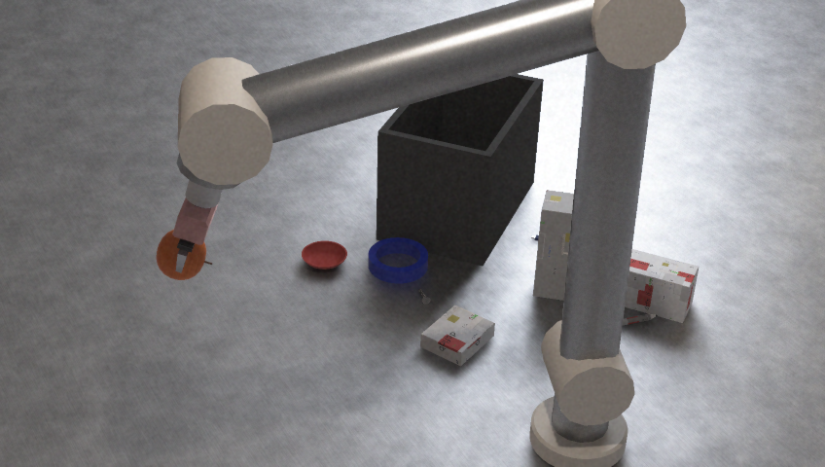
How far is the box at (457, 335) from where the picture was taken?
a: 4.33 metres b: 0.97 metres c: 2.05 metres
c
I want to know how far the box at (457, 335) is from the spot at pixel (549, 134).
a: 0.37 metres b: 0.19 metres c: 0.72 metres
c
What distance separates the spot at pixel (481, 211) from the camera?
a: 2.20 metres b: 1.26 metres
a
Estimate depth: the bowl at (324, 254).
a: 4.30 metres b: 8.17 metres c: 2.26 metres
c
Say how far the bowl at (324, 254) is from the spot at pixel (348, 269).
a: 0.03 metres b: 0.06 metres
b
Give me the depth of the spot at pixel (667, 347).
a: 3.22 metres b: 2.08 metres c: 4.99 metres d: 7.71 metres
b
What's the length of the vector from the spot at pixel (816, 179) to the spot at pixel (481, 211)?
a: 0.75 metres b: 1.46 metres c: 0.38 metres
a
